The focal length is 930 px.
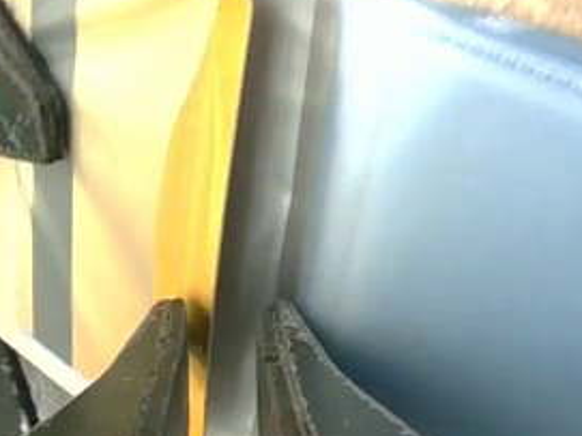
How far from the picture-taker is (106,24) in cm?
14.2

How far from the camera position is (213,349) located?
14.6 centimetres

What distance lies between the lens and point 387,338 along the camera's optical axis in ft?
0.423

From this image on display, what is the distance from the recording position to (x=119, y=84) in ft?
0.469

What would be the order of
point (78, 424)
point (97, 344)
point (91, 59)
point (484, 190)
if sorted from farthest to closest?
point (97, 344) > point (91, 59) > point (484, 190) > point (78, 424)

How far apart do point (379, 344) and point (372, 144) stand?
0.028m

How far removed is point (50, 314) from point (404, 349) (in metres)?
0.078

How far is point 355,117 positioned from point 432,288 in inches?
0.96

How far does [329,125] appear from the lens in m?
0.125

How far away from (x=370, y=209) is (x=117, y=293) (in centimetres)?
5.4

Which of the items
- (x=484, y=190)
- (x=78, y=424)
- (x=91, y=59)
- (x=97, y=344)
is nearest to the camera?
(x=78, y=424)

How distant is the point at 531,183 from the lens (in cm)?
10.8

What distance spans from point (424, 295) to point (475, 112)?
2.6 cm

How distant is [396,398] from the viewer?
13.0cm

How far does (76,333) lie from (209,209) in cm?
5.1

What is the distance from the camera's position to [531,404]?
0.117m

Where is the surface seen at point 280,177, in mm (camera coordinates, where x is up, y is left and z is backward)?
(6, 2, -133)

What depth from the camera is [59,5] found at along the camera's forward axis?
149 millimetres

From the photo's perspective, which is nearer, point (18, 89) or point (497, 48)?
point (497, 48)

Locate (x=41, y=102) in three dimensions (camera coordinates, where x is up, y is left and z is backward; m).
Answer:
(0.019, 0.041, -0.152)

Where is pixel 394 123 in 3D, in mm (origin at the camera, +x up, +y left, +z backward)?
(12, -13, -119)

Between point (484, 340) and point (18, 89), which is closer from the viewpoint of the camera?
point (484, 340)

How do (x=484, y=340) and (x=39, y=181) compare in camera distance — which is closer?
(x=484, y=340)
